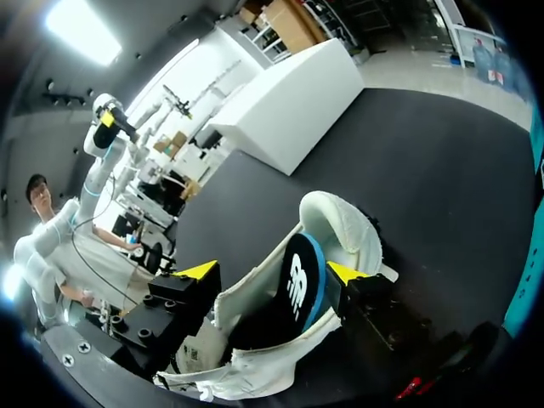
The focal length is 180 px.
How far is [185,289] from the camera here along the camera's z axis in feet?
0.23

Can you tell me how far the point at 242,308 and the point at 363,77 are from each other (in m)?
2.70

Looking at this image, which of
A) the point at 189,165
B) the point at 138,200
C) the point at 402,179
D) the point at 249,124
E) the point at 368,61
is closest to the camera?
the point at 402,179

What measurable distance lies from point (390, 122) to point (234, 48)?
16.603 feet

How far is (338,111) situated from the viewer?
325 millimetres

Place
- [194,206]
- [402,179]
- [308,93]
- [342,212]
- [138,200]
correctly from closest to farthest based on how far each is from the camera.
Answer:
1. [342,212]
2. [402,179]
3. [308,93]
4. [194,206]
5. [138,200]

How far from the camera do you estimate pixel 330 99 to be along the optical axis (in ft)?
1.00

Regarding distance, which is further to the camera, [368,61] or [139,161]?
[368,61]

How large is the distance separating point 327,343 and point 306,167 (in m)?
0.28

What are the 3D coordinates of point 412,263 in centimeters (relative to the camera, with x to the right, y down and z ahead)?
(14.0, 6.3, 13.1)

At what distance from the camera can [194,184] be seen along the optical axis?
289.2 cm

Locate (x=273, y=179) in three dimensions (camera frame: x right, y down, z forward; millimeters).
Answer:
(2, -41, 366)

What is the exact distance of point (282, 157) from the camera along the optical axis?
1.023 ft

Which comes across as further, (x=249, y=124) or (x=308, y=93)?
(x=308, y=93)

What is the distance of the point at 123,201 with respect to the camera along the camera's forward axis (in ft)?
4.91

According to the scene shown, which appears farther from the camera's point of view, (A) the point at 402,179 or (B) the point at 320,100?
(B) the point at 320,100

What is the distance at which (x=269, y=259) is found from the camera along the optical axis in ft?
0.48

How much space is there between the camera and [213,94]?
3535mm

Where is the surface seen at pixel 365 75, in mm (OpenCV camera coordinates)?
(1278, -1703, 1776)

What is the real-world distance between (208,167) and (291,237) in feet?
12.26

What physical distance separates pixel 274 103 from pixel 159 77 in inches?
188.65

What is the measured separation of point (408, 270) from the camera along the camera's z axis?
0.427 ft

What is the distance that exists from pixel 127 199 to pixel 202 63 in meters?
3.84
